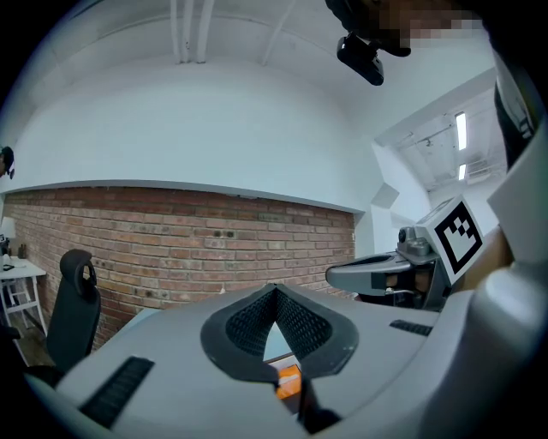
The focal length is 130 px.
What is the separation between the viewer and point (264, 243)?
0.768 meters

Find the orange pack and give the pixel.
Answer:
(288, 380)

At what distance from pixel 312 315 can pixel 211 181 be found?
2.157 feet

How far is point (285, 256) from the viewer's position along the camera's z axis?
0.805 metres

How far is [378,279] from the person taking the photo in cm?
10.8

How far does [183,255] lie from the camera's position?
590mm

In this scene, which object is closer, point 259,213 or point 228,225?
point 228,225

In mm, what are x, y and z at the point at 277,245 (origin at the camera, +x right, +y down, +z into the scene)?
(19, 163, 799)

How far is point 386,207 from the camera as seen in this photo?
1065mm

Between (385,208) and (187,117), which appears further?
(385,208)

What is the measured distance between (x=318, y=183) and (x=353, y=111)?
133.1cm

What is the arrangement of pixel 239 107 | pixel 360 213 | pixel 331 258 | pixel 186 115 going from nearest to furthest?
pixel 186 115
pixel 239 107
pixel 331 258
pixel 360 213

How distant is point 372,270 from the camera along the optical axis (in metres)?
0.113

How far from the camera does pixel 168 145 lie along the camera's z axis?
0.513 metres

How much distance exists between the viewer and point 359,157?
1.047m

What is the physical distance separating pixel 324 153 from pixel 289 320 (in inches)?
42.97

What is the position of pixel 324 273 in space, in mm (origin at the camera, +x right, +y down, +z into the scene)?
(370, 407, 893)

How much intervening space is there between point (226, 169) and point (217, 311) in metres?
0.668
